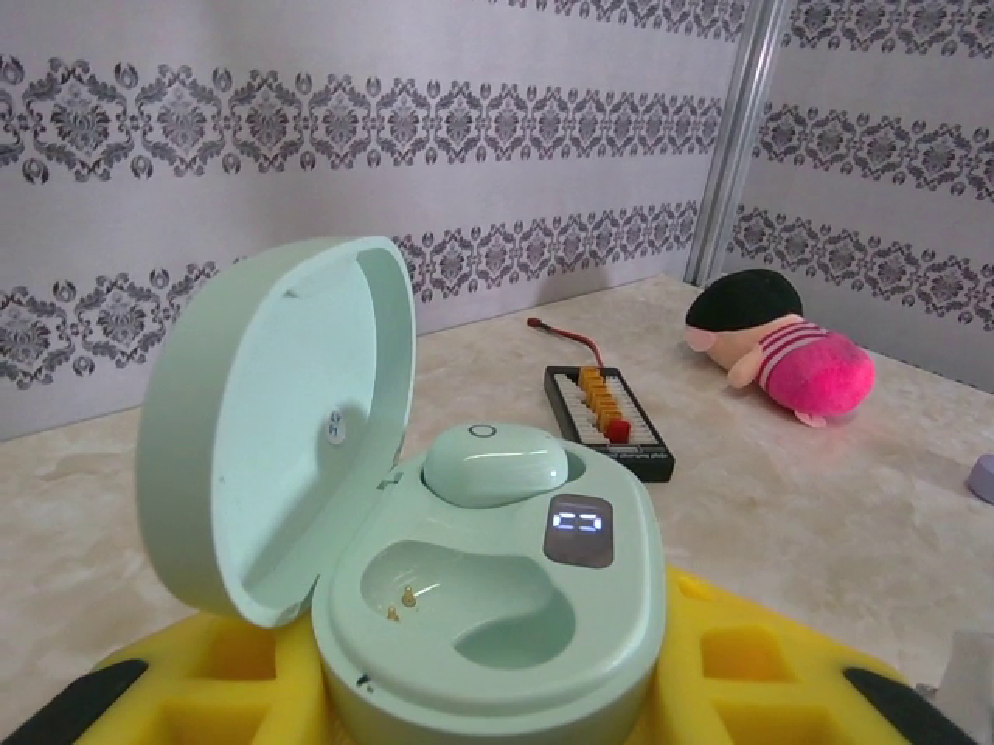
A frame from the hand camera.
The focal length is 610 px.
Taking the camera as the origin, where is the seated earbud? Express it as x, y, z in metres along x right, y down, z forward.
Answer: (0.001, 0.012, 0.085)
